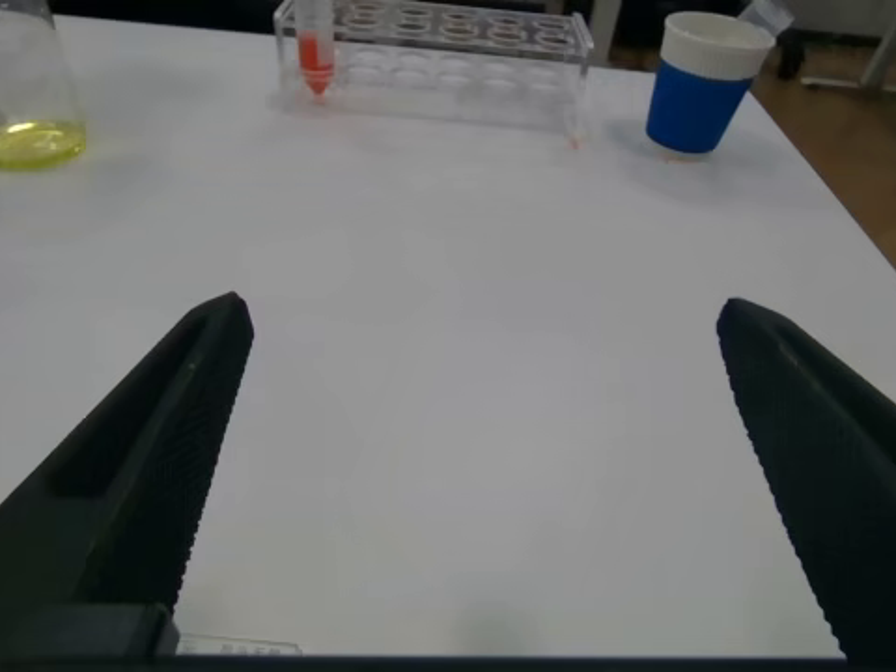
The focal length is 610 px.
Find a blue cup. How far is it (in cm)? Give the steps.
Position in the image: (715, 47)
Opposite edges: (657, 75), (745, 92)
Size in the image = sqrt((745 - 657)^2 + (92 - 75)^2) = 90 px
Actual size ≈ 6.4 cm
Distance = focal length * actual size / size in the image = 610 * 6.4 / 90 = 43.4 cm
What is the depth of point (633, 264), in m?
0.378
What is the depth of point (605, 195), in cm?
43.4
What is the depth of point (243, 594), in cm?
21.6
